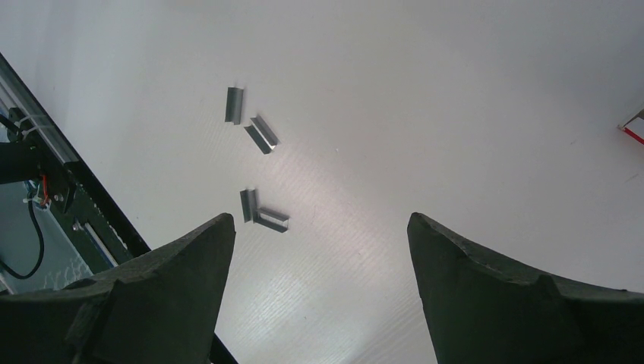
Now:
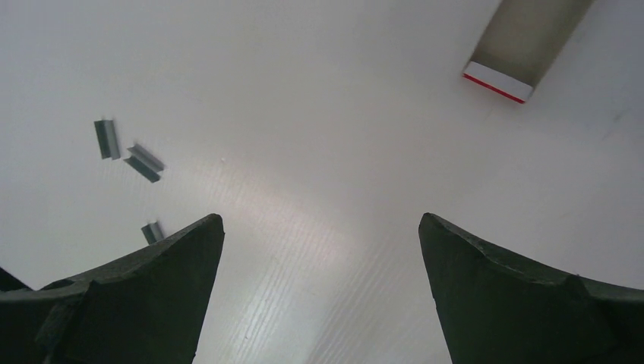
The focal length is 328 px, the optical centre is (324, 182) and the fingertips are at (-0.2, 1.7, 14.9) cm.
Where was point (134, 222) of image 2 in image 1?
[234, 184]
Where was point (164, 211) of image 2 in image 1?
[264, 182]
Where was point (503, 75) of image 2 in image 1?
out of view
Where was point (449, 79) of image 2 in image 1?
[603, 129]
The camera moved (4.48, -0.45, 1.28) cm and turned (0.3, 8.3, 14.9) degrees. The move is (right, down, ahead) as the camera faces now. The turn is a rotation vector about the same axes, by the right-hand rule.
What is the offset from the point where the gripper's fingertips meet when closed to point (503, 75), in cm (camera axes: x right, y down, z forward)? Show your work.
Match in image 1: out of view, so can't triangulate
Depth ≈ 18.0 cm
Right of the camera = (x − centre x) × depth / focal length = (503 − 324) × 18.0 / 328 = 9.8 cm
Down from the camera = (y − centre y) × depth / focal length = (75 − 182) × 18.0 / 328 = -5.9 cm
Offset = (right, down, depth) − fingertips = (9.8, -5.9, 18.0) − (-0.2, 1.7, 14.9) = (10.0, -7.6, 3.1) cm
Would the fingertips close on that exact spot? no
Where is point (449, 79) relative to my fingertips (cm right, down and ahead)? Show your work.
Match in image 1: (603, 129)
Lens distortion: small
Without the rotation = (603, 129) rotated by (-0.3, -8.3, -14.9) degrees = (510, 79)
Disparity in x = 510 − 449 = 61 px
Pixels from centre = 510 − 324 = 186 px
Depth = (focal length × move right − pixels from centre × move ahead) / disparity = (328 × 4.48 − 186 × 1.28) / 61 = (1469.44 − 238.08) / 61 = 1231.36 / 61 = 20.2 cm
Right of the camera = (x − centre x) × depth / focal length = (449 − 324) × 20.2 / 328 = 7.7 cm
Down from the camera = (y − centre y) × depth / focal length = (79 − 182) × 20.2 / 328 = -6.3 cm
Offset = (right, down, depth) − fingertips = (7.7, -6.3, 20.2) − (-0.2, 1.7, 14.9) = (7.9, -8.0, 5.3) cm
Would the fingertips close on that exact spot? no
